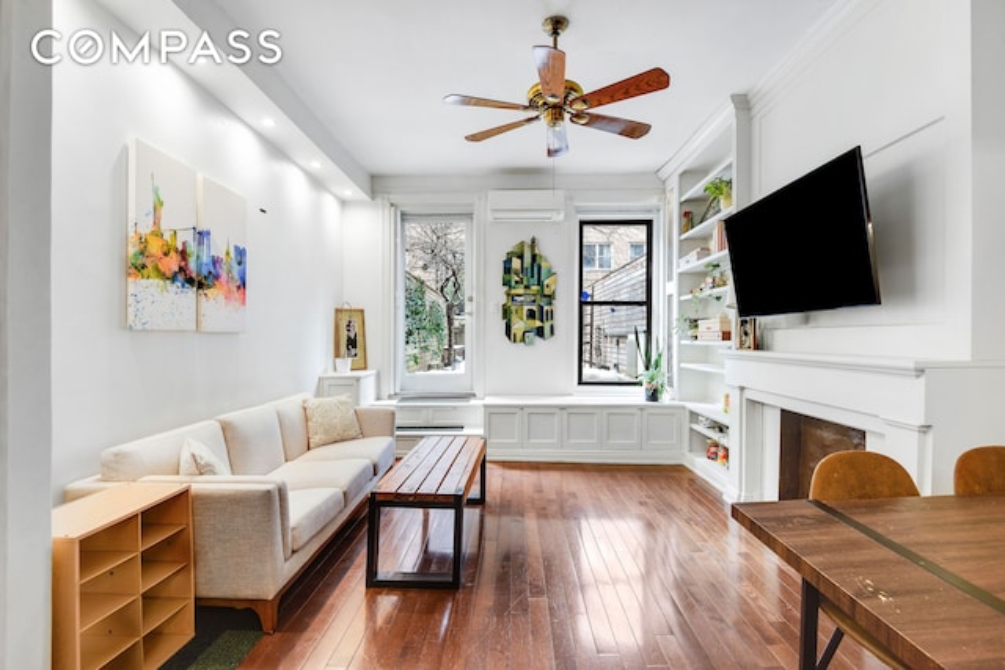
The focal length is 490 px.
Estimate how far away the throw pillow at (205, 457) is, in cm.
226.8
